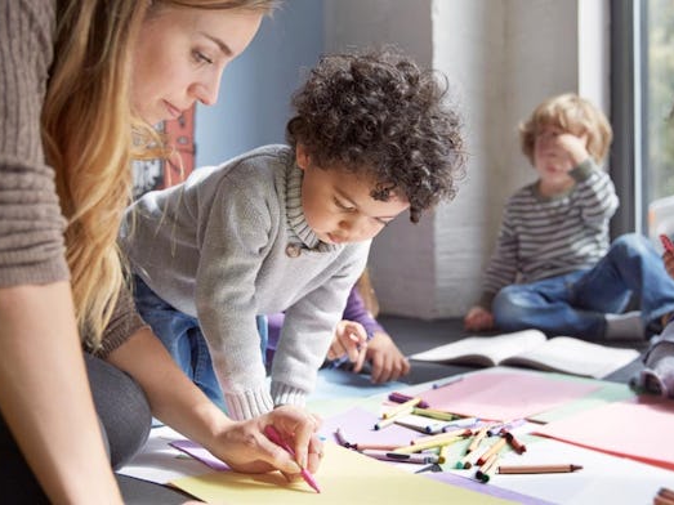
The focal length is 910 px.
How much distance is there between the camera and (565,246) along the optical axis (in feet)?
8.65

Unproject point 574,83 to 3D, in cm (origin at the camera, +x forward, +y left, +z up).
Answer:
(273, -71, 50)

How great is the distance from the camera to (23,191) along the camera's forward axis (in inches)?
23.5

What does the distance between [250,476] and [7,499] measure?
14.5 inches

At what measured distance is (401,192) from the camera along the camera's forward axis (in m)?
1.21

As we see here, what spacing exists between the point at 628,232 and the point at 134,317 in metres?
2.05

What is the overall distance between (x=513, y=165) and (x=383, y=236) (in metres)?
0.48

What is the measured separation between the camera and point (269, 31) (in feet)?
9.06

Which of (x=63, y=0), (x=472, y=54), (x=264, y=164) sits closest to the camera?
(x=63, y=0)

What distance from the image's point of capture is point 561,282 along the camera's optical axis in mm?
2562

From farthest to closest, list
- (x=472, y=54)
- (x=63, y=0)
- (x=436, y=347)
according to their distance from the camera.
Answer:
(x=472, y=54)
(x=436, y=347)
(x=63, y=0)

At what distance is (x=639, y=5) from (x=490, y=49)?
0.46 meters

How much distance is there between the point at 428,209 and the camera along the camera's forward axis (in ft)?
4.18

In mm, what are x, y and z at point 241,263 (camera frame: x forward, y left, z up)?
(1245, 130, -15)

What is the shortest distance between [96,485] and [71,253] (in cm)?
28

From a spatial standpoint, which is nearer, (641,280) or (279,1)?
(279,1)

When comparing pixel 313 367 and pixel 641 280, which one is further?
pixel 641 280

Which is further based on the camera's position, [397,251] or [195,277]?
[397,251]

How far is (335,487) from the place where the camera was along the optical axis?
40.7 inches

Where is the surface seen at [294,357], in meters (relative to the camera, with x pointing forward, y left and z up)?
(1.37, 0.06, -0.16)

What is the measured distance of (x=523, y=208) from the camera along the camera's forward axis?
2.69 m

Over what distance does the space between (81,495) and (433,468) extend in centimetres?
62

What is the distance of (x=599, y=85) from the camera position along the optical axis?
2770mm
